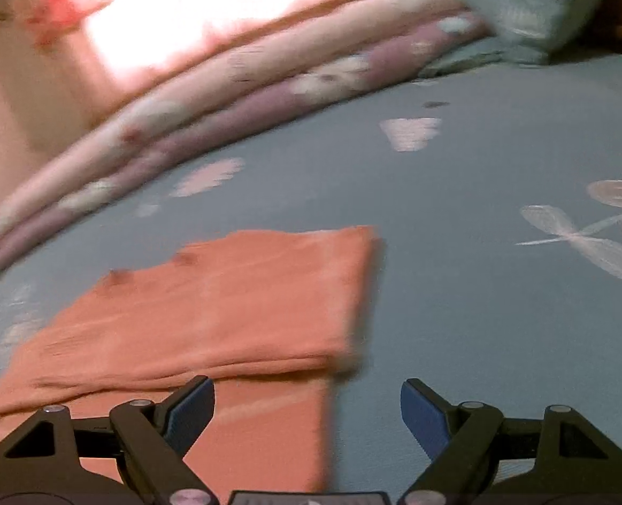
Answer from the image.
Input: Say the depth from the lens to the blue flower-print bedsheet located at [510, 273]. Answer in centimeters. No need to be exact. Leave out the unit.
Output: 26
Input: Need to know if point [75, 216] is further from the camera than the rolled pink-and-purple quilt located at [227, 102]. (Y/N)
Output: Y
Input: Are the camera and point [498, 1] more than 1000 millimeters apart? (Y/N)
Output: N
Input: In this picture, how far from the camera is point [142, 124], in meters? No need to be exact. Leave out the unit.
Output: 0.87
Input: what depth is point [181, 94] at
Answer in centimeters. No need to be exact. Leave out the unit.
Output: 84
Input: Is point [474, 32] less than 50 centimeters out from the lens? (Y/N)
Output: N
